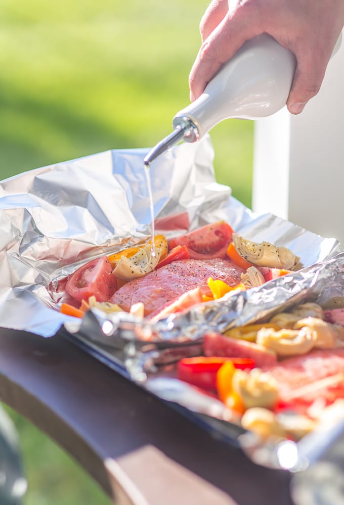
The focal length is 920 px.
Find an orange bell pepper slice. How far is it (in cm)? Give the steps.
Position in the image: (228, 387)
Opposite edges: (222, 365), (238, 413)
Size in the image = sqrt((238 - 222)^2 + (413 - 365)^2) = 51 px
True size ≈ 3.4 cm
Depth = focal length * true size / size in the image = 920 * 3.4 / 51 = 61.3 cm
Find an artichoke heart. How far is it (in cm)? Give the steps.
Position in the image: (265, 254)
Opposite edges: (233, 243), (299, 265)
Size in the image = sqrt((299 - 233)^2 + (265 - 243)^2) = 70 px
True size ≈ 6.2 cm
Depth = focal length * true size / size in the image = 920 * 6.2 / 70 = 81.5 cm
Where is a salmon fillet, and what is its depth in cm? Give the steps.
Position in the image: (174, 283)
Opposite edges: (111, 301), (238, 267)
Size in the image = sqrt((238 - 111)^2 + (301 - 267)^2) = 131 px
True size ≈ 11.4 cm
Depth = focal length * true size / size in the image = 920 * 11.4 / 131 = 80.1 cm
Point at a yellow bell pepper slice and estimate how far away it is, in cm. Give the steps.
Position in the image: (136, 248)
Opposite edges: (108, 258), (167, 243)
Size in the image = sqrt((167 - 108)^2 + (258 - 243)^2) = 61 px
True size ≈ 5.7 cm
Depth = focal length * true size / size in the image = 920 * 5.7 / 61 = 86.0 cm
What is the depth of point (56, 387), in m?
0.66
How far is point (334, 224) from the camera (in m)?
0.95
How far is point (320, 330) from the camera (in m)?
0.66
